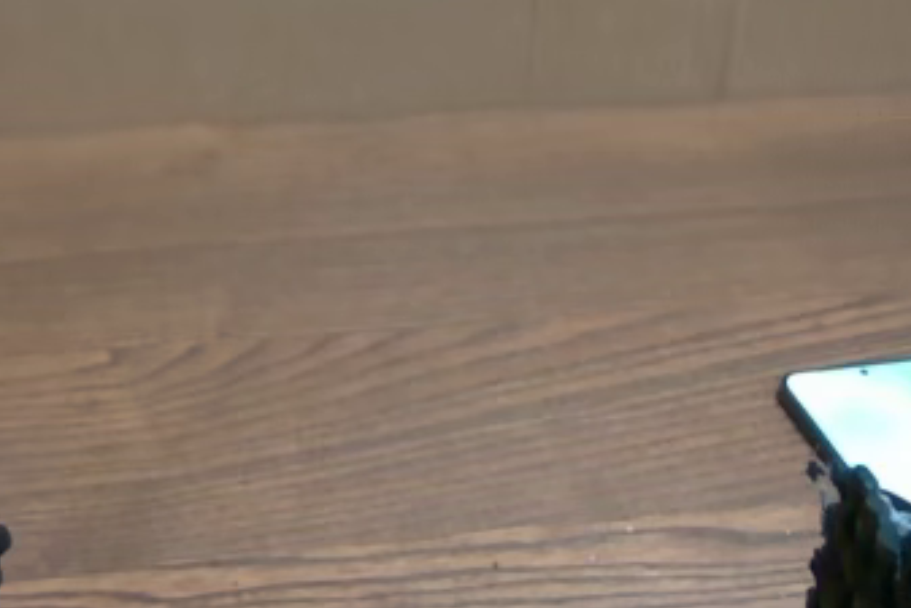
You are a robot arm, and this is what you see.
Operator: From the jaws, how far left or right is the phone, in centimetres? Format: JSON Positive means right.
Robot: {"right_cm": 18.7}
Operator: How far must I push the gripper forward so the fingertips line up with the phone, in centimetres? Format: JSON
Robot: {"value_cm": 20.4}
